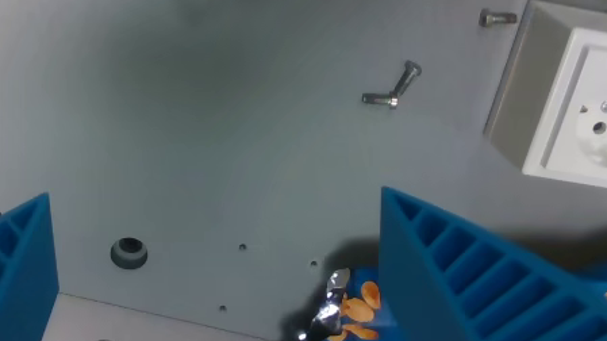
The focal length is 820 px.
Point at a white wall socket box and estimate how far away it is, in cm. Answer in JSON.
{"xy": [584, 98], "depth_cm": 29.3}
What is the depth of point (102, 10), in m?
0.317
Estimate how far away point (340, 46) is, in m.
0.324
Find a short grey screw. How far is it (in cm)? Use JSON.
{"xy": [498, 18], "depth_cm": 31.9}
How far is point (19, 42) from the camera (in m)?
0.322
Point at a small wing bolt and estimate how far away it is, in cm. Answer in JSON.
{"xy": [404, 79], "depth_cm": 33.1}
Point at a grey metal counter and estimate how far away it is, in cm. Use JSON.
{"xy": [43, 91], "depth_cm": 33.0}
